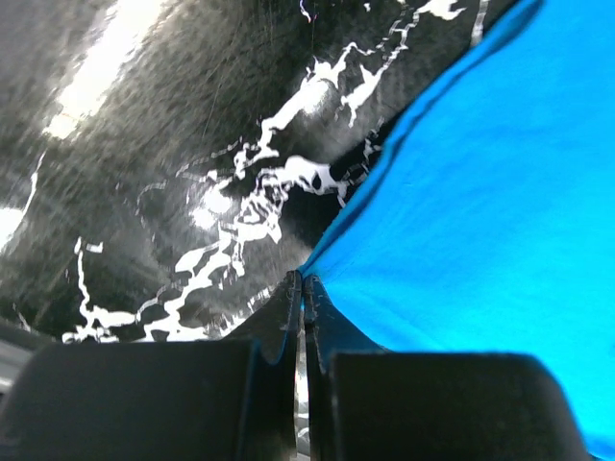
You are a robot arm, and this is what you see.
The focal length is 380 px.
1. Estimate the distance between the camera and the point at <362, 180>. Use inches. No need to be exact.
6
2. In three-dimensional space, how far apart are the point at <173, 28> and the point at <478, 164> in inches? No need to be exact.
5
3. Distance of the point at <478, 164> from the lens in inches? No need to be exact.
6
